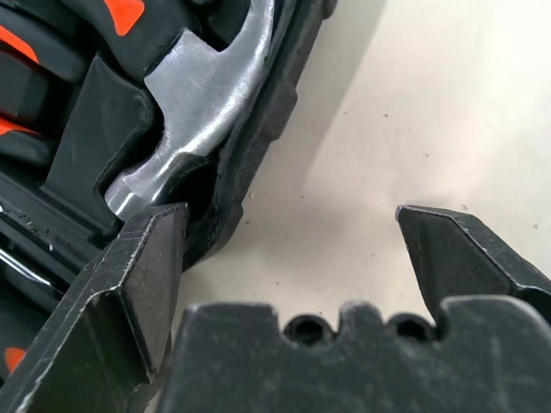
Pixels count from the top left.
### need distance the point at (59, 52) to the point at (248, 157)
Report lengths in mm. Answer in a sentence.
distance from the point at (59, 52) to the point at (248, 157) is roughly 82 millimeters

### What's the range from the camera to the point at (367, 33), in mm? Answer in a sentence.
The camera depth at the point at (367, 33) is 119 millimeters.

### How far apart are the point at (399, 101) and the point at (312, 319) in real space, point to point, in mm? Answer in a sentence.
The distance separating the point at (399, 101) and the point at (312, 319) is roughly 88 millimeters.

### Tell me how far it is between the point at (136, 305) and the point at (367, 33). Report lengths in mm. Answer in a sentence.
A string stretched from the point at (136, 305) to the point at (367, 33) would measure 112 millimeters.

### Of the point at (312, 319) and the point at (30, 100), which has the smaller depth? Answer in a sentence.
Comparing the point at (312, 319) and the point at (30, 100), the smaller distance from the camera belongs to the point at (312, 319).

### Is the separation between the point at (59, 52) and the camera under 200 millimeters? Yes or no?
Yes.

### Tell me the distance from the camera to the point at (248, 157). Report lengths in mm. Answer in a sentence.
The estimated depth of the point at (248, 157) from the camera is 101 millimeters.

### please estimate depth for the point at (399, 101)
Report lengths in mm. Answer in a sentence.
Looking through the camera, the point at (399, 101) is about 117 millimeters away.

